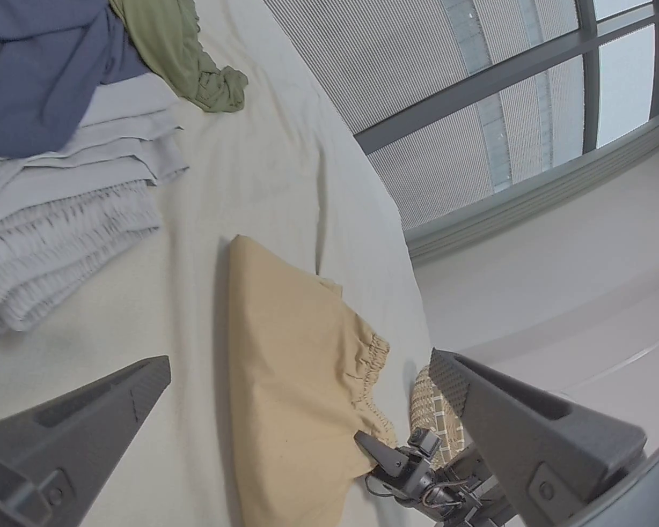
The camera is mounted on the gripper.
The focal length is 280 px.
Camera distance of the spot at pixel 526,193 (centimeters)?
Its depth is about 173.3 cm.
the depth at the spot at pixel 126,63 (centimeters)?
Roughly 15.3 cm.
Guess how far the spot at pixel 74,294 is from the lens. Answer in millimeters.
It's roughly 116 mm from the lens.
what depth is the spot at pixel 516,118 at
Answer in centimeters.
Somewhere near 141.9 cm.
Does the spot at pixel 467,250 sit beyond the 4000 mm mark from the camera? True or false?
False
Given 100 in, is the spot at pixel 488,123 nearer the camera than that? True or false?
True
